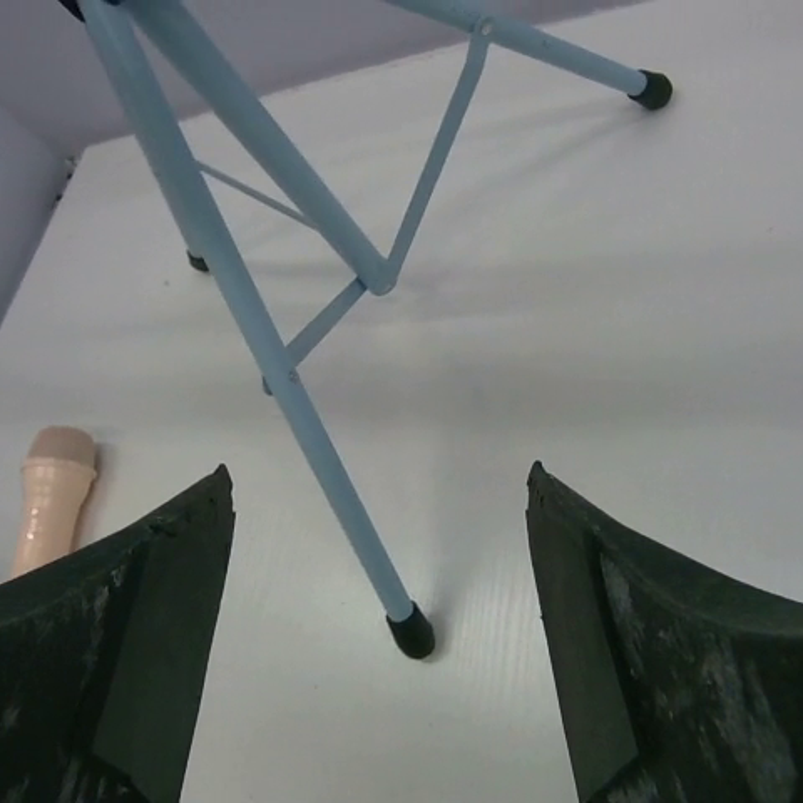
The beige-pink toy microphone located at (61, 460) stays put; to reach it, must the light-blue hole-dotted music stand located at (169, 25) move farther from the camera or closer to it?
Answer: farther
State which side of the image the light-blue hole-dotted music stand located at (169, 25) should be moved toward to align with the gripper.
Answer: right
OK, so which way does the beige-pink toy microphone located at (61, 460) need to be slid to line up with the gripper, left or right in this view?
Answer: right
